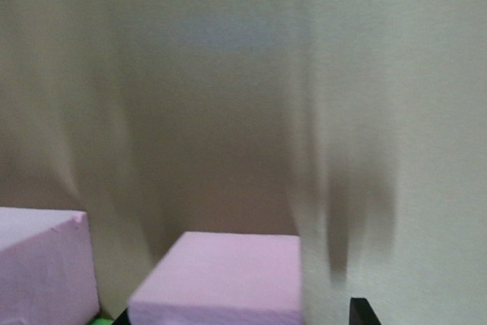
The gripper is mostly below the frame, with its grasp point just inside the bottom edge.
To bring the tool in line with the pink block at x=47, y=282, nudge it left.
